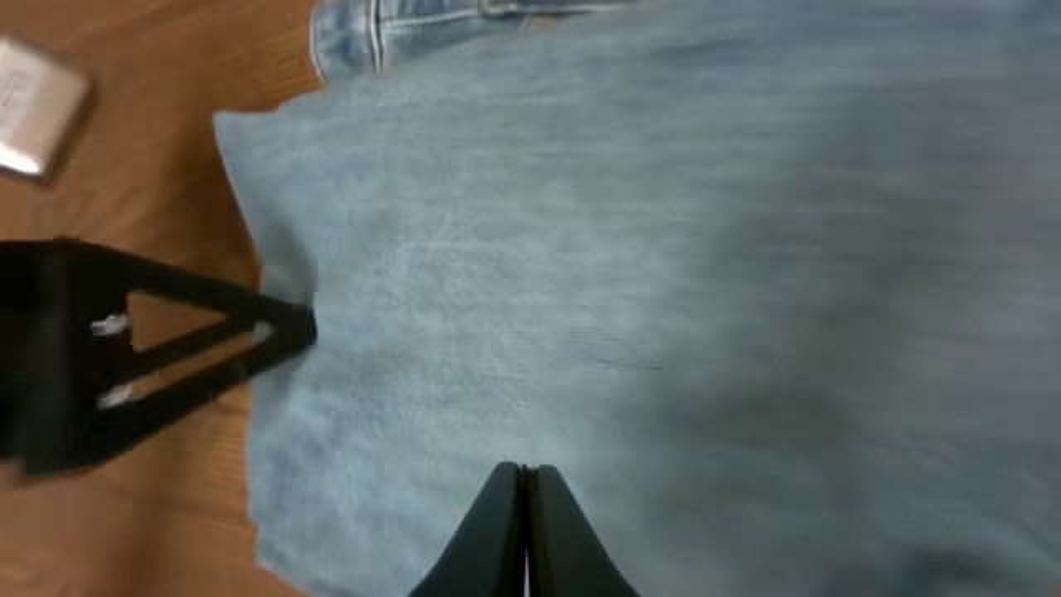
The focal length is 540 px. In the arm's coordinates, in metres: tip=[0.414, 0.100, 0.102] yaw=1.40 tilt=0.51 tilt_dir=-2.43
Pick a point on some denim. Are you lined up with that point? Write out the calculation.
Denim: pixel (657, 231)
Spot straight below the gripper: (620, 392)
Error right in the picture ~ 0.010 m
Error up in the picture ~ 0.047 m
Picture right, in the arm's axes = (cos(yaw), sin(yaw)) = (cos(1.40), sin(1.40)) = (0.170, 0.985)
Picture up, in the arm's axes = (-sin(yaw), cos(yaw)) = (-0.985, 0.170)
Move = error right * picture right + error up * picture up = 0.010 * (0.170, 0.985) + 0.047 * (-0.985, 0.170) = (-0.045, 0.018) m
New position = tip + move = (0.414, 0.100) + (-0.045, 0.018) = (0.369, 0.118) m
Length of the move = sqrt((-0.045)**2 + 0.018**2) = 0.048 m
Lined up (within 0.02 m)? 0.048 >= 0.02, so no
